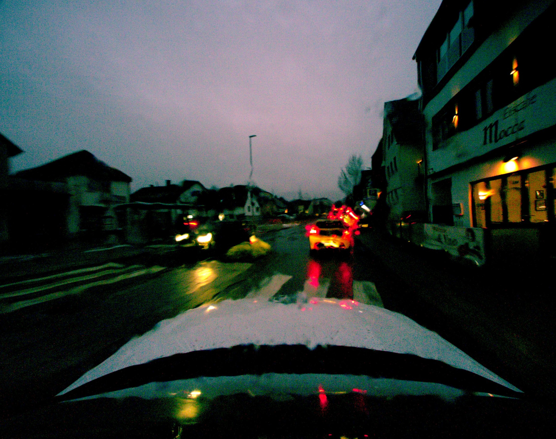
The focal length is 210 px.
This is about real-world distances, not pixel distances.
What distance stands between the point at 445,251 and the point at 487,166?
3909 millimetres

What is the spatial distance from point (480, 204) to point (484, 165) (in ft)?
5.14

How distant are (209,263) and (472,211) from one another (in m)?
10.2

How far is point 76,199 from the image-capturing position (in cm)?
1973

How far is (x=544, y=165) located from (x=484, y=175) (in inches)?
80.6

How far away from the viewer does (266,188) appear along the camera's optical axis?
8493 millimetres

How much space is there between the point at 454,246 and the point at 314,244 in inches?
173

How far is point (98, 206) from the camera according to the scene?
70.3 feet

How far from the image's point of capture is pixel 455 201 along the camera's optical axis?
918cm

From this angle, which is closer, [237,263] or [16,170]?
[237,263]

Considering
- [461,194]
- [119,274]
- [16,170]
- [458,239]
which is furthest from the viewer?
[16,170]

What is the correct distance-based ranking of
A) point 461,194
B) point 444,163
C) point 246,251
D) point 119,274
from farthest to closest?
point 444,163 > point 461,194 > point 246,251 > point 119,274

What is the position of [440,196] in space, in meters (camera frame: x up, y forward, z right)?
(1.15, 11.14, 8.51)

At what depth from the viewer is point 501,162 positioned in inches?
259

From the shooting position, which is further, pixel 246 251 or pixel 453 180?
pixel 453 180

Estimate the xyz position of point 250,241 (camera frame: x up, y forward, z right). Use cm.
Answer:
(-95, 851, -129)

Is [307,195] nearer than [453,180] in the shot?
No

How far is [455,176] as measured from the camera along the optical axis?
358 inches

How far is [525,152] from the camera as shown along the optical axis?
5.86m

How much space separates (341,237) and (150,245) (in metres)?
9.92

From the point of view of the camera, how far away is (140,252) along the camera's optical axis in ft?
29.5

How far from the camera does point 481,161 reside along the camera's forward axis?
24.8 feet

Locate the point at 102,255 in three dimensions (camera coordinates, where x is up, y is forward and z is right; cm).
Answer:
(-153, 861, -743)
